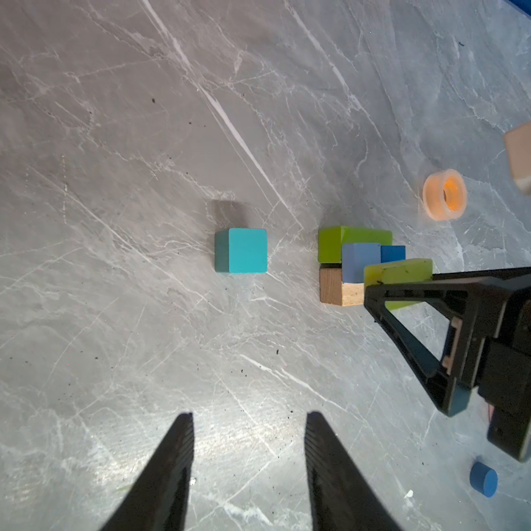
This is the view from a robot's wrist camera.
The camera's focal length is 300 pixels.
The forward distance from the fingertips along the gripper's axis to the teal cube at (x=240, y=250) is 12.6 cm.
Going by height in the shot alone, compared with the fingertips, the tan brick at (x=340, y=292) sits higher.
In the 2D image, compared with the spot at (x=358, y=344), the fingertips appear lower.
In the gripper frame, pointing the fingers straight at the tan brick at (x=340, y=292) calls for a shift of 7.7 cm to the right and 4.6 cm down.
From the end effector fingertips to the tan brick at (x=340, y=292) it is 17.4 cm.
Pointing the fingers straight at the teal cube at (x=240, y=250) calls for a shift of 0.5 cm to the left and 0.1 cm up.
